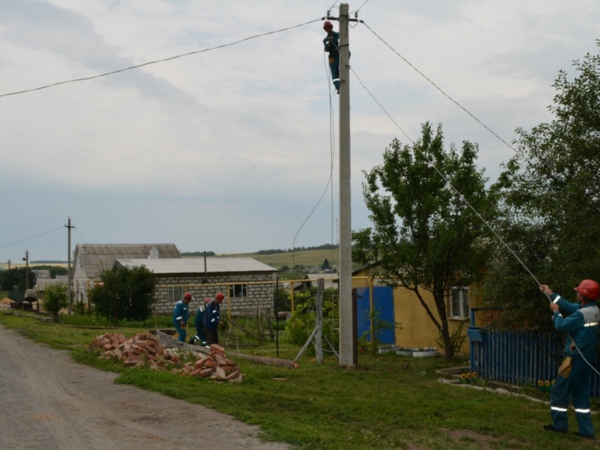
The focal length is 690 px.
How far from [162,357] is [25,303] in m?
42.5

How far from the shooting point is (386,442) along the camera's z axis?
7582mm

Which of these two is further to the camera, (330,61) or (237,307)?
(237,307)

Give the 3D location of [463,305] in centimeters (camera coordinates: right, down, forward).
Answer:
(435, 213, 1801)

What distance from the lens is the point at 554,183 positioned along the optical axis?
11.4 metres

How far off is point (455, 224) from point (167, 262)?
115 ft

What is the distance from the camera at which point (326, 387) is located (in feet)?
39.0

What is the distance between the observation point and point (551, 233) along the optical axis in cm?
1148

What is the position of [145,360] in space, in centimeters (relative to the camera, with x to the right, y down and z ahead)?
(-293, 258, 1319)

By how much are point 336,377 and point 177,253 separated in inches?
2240

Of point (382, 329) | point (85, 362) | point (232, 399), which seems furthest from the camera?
point (382, 329)

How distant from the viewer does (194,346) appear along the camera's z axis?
15952 millimetres

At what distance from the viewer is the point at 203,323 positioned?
55.7 feet

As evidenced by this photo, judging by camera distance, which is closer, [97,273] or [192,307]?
[192,307]

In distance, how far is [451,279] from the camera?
1571cm

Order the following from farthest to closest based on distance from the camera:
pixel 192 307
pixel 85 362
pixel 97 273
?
pixel 97 273
pixel 192 307
pixel 85 362

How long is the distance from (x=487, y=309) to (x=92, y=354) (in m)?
8.28

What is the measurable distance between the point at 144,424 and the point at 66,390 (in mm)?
3003

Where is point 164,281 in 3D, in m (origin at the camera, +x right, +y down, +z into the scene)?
(-8.06, 3.40, 41.37)

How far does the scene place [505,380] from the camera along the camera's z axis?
12.8 metres

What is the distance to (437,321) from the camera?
734 inches

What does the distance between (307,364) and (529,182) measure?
633 cm

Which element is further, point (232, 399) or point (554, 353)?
point (554, 353)
